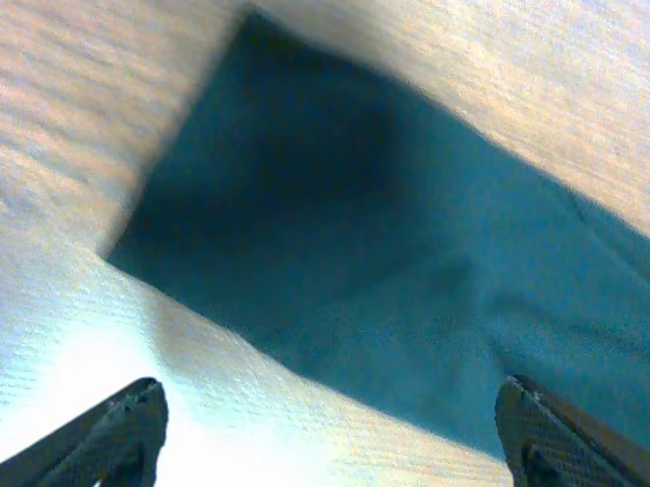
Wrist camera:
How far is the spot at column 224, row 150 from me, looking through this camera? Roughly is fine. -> 185 millimetres
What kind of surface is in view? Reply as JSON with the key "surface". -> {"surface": "light wood-grain tabletop"}
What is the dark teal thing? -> A piece of fabric
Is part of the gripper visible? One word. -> Yes
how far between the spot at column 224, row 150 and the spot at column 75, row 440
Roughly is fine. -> 137 millimetres
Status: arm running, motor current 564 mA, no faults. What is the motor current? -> 564 mA
